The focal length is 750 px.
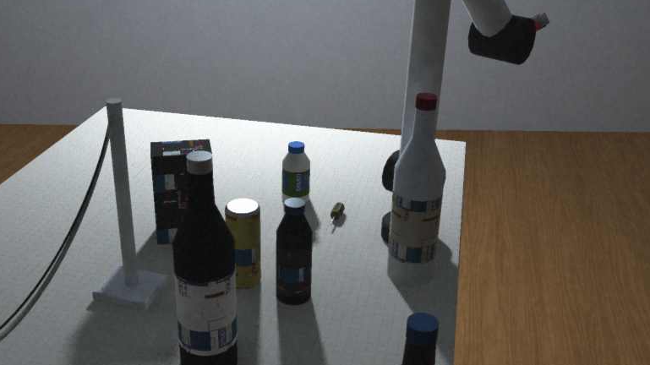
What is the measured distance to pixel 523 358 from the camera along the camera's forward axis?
211.5cm

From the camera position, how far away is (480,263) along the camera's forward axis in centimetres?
256.5

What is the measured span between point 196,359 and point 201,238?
17.5 centimetres

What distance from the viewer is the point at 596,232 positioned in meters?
2.782

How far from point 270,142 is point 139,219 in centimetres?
42.7

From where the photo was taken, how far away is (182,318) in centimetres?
93.4

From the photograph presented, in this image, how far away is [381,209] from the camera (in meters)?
1.400

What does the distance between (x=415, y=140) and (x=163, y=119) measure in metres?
0.867

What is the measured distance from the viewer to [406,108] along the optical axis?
1196 mm

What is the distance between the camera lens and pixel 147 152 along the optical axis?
160.6 centimetres

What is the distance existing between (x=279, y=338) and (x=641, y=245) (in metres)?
2.052

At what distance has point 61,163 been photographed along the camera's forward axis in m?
1.542

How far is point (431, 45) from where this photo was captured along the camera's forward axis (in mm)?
1136

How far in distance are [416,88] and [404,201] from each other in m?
0.184

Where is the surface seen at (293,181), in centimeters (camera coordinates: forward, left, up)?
(138.9, 5.8, 0.2)

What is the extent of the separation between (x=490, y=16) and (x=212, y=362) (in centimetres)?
65.5

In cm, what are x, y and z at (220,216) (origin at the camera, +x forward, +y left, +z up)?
(89.7, 12.7, -4.1)

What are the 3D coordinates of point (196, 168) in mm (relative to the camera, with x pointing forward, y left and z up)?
(856, 148, 16)
